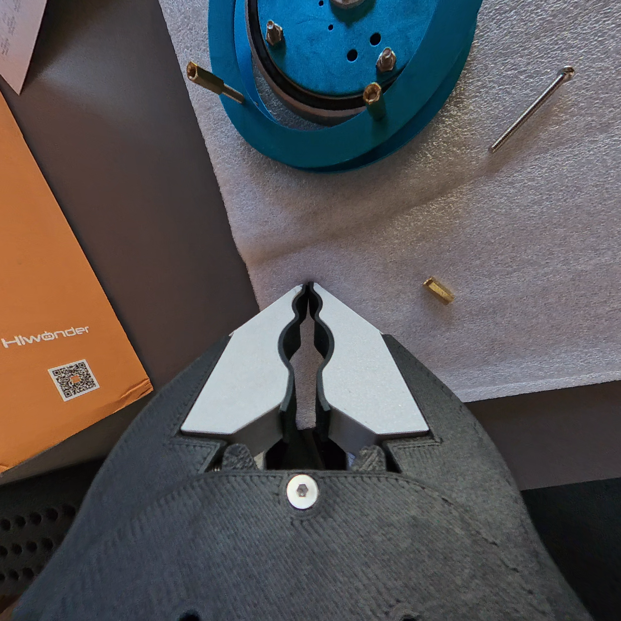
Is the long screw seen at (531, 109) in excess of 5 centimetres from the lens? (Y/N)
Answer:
Y
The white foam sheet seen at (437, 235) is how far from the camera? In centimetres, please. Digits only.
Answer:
13.1
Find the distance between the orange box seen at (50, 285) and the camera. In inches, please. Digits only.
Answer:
6.3
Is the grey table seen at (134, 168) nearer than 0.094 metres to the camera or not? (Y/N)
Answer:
N
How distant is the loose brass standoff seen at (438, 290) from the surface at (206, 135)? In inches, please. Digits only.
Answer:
6.3
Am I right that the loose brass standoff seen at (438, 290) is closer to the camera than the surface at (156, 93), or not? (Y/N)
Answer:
Y
